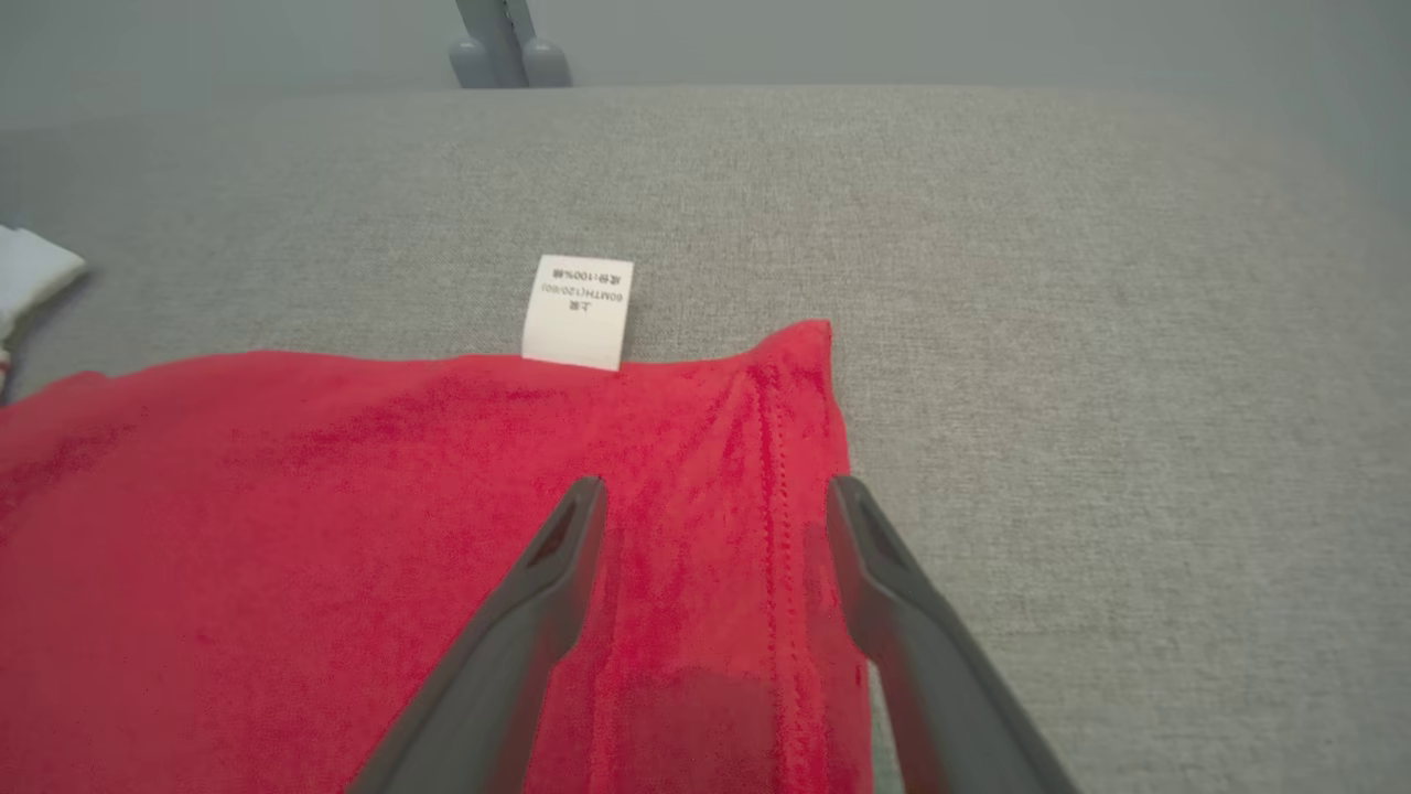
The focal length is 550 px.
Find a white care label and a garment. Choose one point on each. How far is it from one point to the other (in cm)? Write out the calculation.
White care label: pixel (575, 321), depth ≈ 14.1 cm
Garment: pixel (277, 508), depth ≈ 12.7 cm
Difference in the image plane ≈ 8.3 cm
Depth difference = 14.1 − 12.7 = 1.4 cm
Total distance = √(difference in the image plane² + depth difference²) = √(8.3² + 1.4²) = 8.4 cm
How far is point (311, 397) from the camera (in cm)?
13.5
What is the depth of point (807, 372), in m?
0.14
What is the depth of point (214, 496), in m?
0.13
